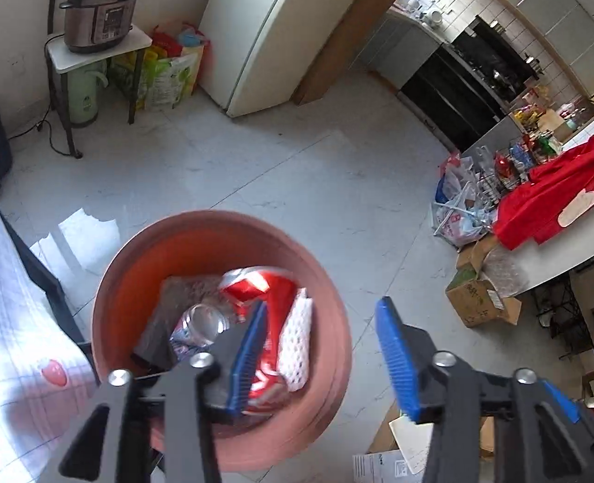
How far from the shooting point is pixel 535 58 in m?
1.66

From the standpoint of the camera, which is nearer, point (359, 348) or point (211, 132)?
point (359, 348)

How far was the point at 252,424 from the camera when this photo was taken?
0.939ft

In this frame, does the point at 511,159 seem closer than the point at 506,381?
No

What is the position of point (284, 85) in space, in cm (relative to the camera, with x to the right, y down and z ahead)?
(-8.2, -83.9, 138.4)

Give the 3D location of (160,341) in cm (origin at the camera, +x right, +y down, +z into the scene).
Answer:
(-15.8, 11.3, 28.5)

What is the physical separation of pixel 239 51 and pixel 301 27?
296 mm

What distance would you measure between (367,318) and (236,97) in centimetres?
116.9

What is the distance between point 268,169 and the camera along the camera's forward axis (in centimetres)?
129.9

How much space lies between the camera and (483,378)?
6.6 cm

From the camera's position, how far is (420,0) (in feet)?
6.71

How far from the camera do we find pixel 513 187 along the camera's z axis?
171.9 centimetres

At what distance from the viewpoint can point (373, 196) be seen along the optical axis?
1.56 metres

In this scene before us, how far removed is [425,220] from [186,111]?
60.42 inches

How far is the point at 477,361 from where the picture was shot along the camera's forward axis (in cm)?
134.2

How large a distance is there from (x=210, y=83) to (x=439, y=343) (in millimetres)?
1779

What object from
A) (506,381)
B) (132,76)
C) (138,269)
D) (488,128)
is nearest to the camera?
(506,381)
